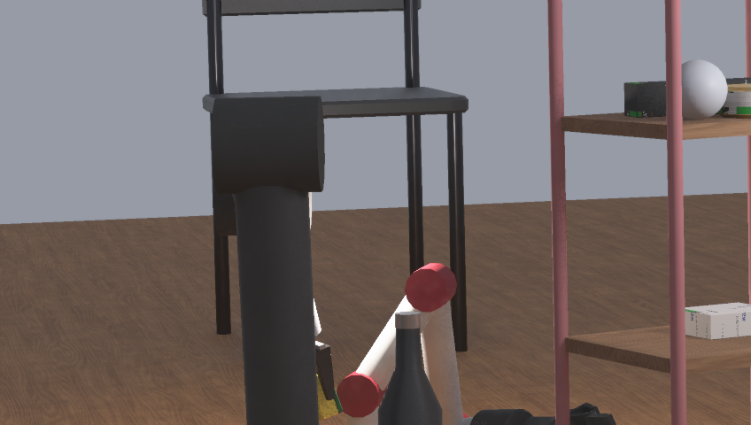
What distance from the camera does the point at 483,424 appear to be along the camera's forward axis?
3.746 meters

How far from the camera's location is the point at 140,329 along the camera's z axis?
5.411 meters

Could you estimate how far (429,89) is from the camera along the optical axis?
5.234 metres

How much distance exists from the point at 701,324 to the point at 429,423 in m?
0.339

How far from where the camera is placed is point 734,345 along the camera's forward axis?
10.271 feet

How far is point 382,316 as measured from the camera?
5517 millimetres

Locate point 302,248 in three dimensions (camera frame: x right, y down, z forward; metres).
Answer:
(-0.081, 0.040, 3.097)

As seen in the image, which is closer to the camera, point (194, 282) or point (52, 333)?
point (52, 333)

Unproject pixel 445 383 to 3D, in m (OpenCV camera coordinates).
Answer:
(0.095, 0.231, 3.745)

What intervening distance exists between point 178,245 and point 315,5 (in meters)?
1.750

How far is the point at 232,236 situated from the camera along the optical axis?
23.376 ft

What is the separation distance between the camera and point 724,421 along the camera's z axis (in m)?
4.224

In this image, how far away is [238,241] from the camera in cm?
310.8

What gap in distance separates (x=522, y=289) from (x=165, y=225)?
1.816 metres

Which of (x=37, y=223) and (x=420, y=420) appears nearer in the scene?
(x=420, y=420)

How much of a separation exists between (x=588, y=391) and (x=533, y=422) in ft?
2.710

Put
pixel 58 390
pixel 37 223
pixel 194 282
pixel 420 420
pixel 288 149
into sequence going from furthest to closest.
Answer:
pixel 37 223 > pixel 194 282 > pixel 58 390 > pixel 420 420 > pixel 288 149

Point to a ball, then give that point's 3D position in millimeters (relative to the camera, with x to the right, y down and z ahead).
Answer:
(701, 89), at (358, -135, 3052)
